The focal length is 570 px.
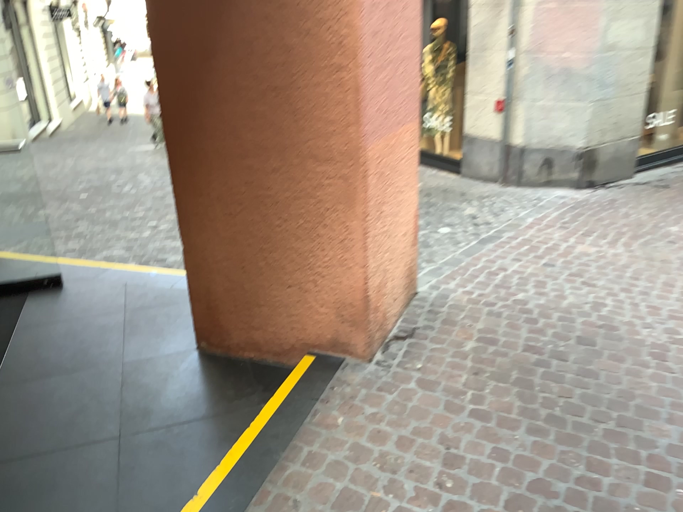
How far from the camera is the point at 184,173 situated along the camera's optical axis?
8.64 ft

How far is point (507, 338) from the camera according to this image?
9.82 feet

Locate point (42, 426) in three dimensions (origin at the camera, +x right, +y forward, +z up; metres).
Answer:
(-1.30, 2.54, -0.76)

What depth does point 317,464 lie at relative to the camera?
206cm

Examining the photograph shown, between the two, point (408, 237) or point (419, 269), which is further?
point (419, 269)

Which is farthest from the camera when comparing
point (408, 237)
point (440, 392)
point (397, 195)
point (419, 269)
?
point (419, 269)

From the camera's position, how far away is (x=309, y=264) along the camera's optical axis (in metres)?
2.57

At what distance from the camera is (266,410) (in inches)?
93.1

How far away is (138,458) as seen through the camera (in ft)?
7.60

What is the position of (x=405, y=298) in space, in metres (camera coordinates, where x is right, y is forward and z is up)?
(0.41, 3.36, -0.25)

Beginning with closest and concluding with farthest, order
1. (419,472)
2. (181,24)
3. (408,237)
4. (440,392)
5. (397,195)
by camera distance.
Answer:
(419,472)
(181,24)
(440,392)
(397,195)
(408,237)

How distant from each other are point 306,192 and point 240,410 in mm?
1030

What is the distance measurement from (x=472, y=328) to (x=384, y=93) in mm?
1350

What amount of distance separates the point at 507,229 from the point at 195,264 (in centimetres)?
297

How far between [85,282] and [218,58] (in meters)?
2.35

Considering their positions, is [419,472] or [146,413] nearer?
[419,472]

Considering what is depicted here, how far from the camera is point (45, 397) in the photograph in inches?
108

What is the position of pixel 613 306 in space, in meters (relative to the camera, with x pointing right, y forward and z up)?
(1.64, 3.37, -0.30)

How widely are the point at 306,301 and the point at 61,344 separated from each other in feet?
5.08

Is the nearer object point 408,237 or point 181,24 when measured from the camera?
point 181,24

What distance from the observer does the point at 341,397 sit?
2.46m

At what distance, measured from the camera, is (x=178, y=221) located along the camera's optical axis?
9.19ft

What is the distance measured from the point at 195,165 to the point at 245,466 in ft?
4.37
